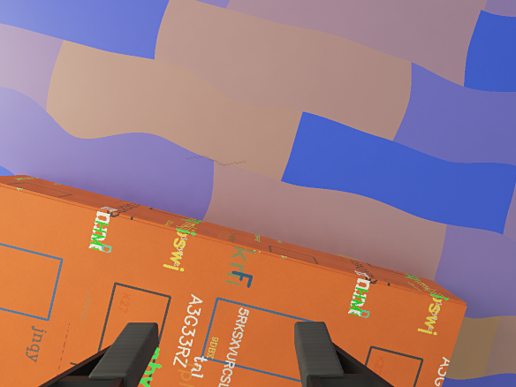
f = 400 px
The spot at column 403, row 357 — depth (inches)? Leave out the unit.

6.3

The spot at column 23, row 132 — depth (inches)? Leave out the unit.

7.2

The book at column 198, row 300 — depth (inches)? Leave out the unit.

6.2

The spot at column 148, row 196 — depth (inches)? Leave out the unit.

7.3

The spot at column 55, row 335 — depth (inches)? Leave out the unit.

6.2

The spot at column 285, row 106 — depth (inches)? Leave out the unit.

7.2

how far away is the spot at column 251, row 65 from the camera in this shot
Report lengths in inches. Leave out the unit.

7.2

